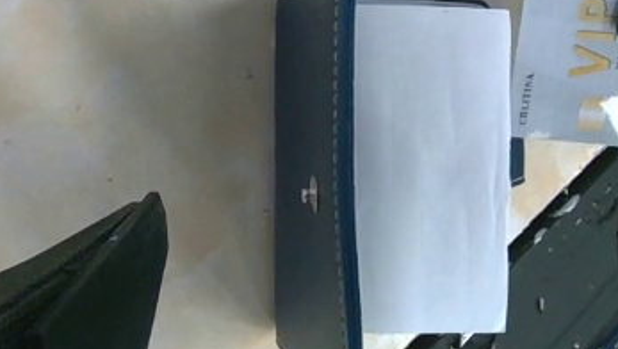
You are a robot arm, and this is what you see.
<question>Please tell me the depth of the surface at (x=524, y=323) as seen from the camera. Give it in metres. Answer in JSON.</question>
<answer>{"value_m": 0.287}</answer>
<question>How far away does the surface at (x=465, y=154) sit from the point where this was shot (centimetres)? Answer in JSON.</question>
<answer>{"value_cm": 21.7}</answer>
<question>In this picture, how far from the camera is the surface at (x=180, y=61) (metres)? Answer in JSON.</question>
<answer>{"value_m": 0.218}</answer>
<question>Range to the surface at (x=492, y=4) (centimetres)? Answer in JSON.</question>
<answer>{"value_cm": 26.6}</answer>
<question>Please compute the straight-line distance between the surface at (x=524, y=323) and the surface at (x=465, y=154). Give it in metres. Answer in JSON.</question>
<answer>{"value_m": 0.100}</answer>
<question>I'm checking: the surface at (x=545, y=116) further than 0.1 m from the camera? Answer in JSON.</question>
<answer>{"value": true}</answer>
